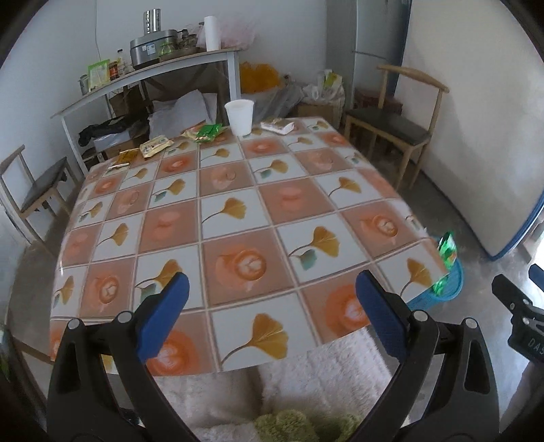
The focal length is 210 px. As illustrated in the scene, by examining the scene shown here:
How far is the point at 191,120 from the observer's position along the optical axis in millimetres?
1344

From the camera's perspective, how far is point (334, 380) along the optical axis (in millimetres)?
165

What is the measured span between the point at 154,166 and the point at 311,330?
467 millimetres

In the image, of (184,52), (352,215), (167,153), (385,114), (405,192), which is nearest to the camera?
(352,215)

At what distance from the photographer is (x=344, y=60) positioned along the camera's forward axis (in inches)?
55.11

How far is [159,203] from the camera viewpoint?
33.0 cm

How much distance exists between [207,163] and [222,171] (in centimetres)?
5.3

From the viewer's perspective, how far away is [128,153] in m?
0.471

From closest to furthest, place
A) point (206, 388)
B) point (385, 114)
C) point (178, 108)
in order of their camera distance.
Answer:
point (206, 388) → point (385, 114) → point (178, 108)

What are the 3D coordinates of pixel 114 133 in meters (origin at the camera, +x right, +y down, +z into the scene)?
(-1.013, -0.530, 0.965)

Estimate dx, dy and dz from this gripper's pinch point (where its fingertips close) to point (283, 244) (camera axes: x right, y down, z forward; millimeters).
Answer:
(13, 1, 131)

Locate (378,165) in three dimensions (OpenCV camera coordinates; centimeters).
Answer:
(74.7, -36.5, 131.5)

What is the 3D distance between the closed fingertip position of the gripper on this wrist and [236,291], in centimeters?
10.5

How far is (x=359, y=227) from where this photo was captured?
278mm

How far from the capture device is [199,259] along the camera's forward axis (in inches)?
9.70

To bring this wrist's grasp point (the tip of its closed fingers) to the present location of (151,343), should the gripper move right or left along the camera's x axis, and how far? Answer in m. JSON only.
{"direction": "left", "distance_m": 0.048}

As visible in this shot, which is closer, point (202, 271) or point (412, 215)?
point (202, 271)

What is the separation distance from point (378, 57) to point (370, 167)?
1652 mm

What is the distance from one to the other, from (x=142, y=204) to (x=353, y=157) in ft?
1.465

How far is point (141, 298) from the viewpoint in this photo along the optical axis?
20.2cm

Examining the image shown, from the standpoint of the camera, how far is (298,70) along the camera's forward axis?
1.798 metres

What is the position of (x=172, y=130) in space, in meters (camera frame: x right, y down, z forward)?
(-0.717, -0.617, 1.283)

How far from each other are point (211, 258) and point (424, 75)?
1272mm

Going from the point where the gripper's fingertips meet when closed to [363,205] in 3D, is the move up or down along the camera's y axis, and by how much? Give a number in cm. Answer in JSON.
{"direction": "up", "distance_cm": 5.2}

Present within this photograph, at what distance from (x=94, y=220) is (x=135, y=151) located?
272mm

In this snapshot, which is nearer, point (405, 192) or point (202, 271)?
point (202, 271)

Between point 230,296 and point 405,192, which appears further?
point 405,192
